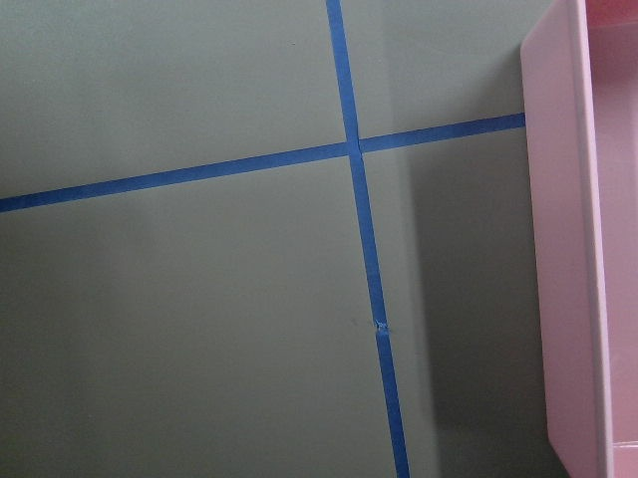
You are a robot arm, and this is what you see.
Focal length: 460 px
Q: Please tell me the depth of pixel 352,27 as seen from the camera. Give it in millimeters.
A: ~324mm
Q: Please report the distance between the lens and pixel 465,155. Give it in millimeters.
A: ~329mm
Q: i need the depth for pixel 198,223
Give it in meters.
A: ~0.348m
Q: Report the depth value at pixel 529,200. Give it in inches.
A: ~12.9in
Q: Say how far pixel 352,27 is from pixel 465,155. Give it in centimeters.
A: ~12.0cm
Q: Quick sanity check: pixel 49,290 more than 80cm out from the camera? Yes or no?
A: no
